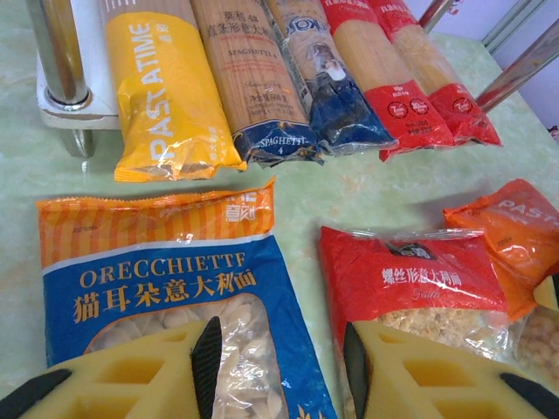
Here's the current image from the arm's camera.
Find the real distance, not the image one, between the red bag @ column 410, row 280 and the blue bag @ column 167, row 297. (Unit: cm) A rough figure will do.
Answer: 20cm
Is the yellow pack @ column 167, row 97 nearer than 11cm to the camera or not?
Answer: No
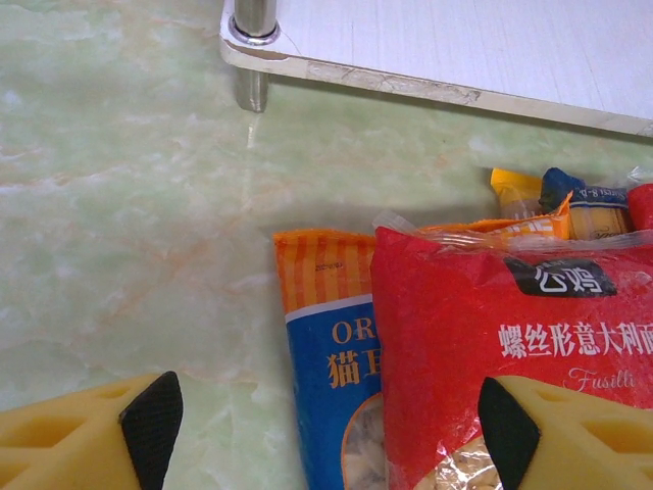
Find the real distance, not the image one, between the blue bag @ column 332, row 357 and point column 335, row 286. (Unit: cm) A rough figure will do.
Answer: 4cm
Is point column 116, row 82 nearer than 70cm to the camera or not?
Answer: Yes
